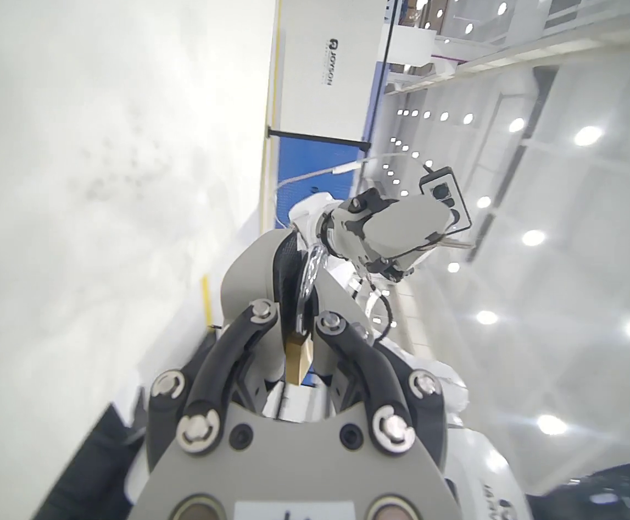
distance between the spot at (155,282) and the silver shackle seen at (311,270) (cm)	24.3
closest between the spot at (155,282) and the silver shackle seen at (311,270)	silver shackle seen at (311,270)
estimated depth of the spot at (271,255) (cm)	11.3
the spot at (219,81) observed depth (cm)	32.9
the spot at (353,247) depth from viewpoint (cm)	25.9
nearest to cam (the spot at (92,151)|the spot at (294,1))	spot at (92,151)
